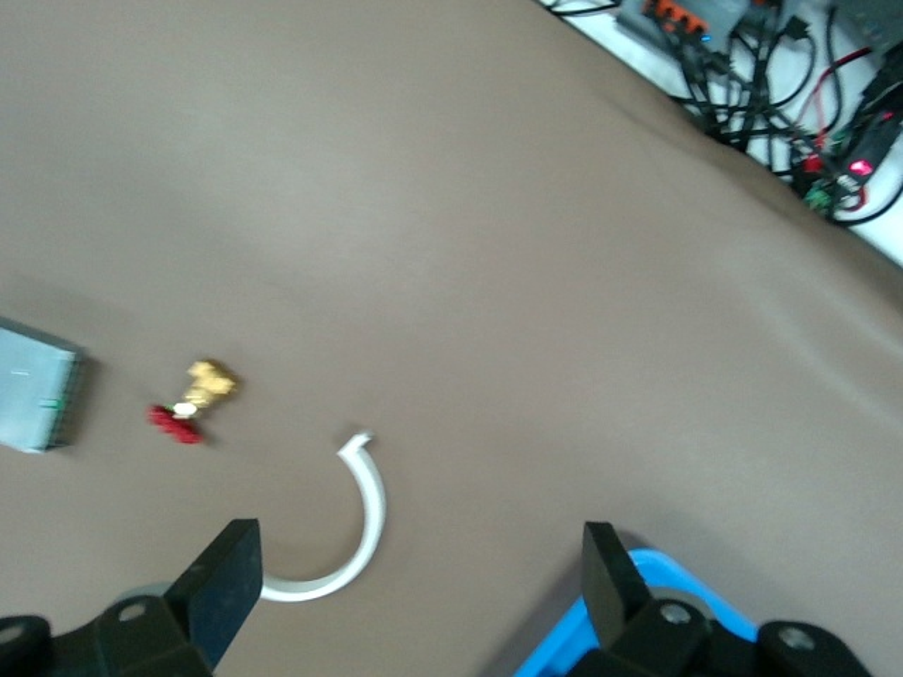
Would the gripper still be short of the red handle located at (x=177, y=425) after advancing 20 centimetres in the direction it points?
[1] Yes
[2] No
[1] Yes
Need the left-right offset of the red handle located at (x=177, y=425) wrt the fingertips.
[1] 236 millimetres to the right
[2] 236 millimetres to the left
[2] 236 millimetres to the left
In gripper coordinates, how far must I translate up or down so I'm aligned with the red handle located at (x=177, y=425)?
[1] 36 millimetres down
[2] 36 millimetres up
[1] 36 millimetres down
